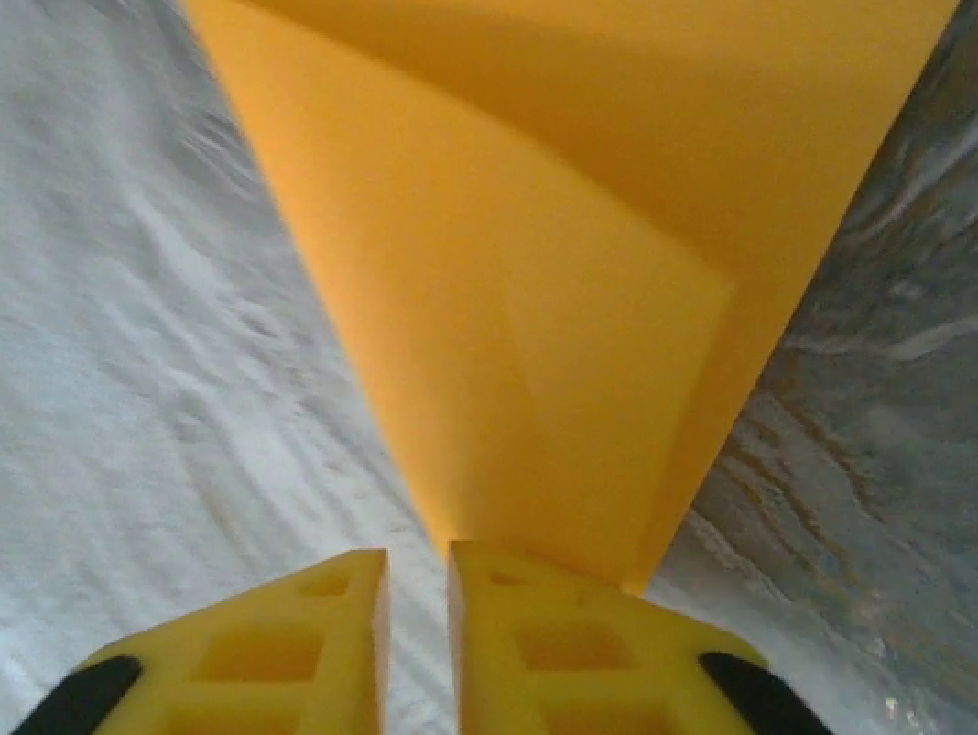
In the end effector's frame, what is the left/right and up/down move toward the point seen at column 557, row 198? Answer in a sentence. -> In the gripper's own frame, pointing the fingers straight at the point seen at column 557, row 198 calls for a shift of 0.6 inches right and 1.9 inches up.
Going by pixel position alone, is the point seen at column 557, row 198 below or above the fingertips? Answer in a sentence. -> In the shot, the point seen at column 557, row 198 is above the fingertips.
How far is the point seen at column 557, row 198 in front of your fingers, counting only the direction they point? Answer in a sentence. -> Along the gripper's pointing direction, the point seen at column 557, row 198 lies ahead of the fingertips by 0.6 inches.
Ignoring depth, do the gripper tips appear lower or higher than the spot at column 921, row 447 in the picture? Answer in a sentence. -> In the picture, the gripper tips appear lower than the spot at column 921, row 447.
